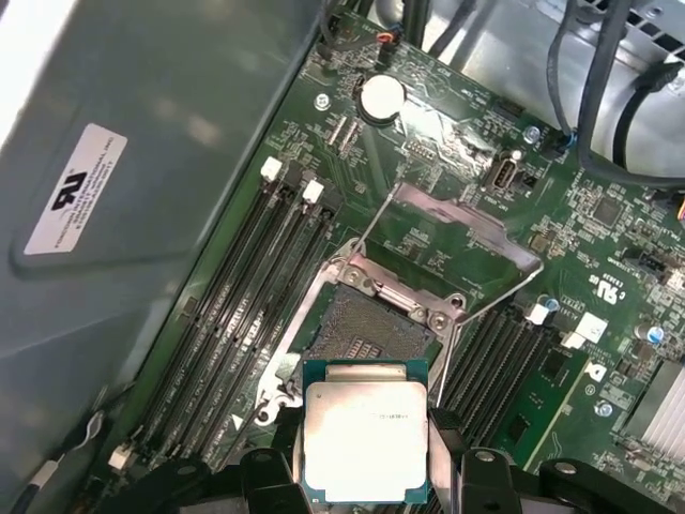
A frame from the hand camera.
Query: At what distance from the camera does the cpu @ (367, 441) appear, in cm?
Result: It's 14.1 cm away.
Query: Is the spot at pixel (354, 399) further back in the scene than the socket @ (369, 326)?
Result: Nope.
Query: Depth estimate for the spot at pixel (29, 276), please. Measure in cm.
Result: Roughly 9.0 cm.
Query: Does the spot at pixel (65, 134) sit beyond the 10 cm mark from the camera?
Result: Nope.
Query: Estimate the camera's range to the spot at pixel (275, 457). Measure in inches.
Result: It's roughly 4.2 in from the lens.
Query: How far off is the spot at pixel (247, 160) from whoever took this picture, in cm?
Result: That's 20.0 cm.
